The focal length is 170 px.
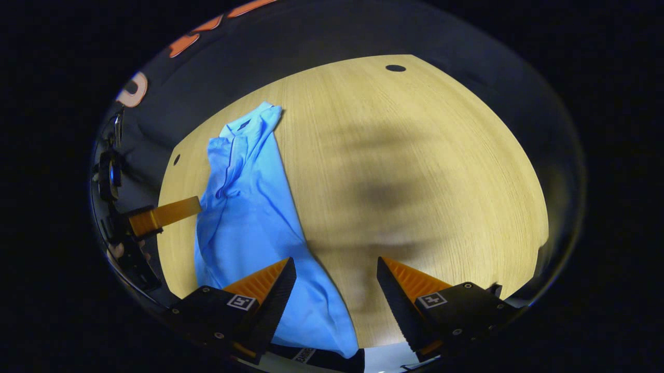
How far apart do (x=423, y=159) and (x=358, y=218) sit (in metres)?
0.124

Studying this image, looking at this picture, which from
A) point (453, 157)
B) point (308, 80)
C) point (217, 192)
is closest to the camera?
point (453, 157)

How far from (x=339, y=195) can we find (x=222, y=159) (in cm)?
25.0

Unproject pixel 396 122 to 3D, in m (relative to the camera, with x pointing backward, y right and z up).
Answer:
(-0.228, 0.100, 0.122)

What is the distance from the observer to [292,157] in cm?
25.5

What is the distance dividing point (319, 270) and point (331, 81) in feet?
1.440

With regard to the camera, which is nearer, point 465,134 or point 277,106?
point 465,134

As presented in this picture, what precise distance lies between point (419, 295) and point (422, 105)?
308 millimetres

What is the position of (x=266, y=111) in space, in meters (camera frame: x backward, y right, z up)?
(-0.288, -0.137, 0.187)

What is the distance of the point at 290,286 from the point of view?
0.118 m

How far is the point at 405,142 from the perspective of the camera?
0.693ft

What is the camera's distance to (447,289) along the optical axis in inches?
2.51

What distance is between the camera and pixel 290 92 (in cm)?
34.8

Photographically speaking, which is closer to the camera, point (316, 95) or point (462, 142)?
point (462, 142)

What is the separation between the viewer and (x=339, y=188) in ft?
0.699

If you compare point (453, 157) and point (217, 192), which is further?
point (217, 192)

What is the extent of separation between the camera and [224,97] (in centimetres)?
38.8

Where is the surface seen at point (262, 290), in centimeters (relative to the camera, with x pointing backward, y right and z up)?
(-8.3, -4.6, -7.5)

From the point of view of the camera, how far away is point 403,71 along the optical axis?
28.1 centimetres

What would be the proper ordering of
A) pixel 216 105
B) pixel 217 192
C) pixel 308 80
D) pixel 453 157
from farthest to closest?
1. pixel 216 105
2. pixel 308 80
3. pixel 217 192
4. pixel 453 157

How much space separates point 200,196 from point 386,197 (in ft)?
1.260

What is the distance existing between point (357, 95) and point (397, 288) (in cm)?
34.6

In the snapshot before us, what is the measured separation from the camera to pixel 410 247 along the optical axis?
0.538 ft
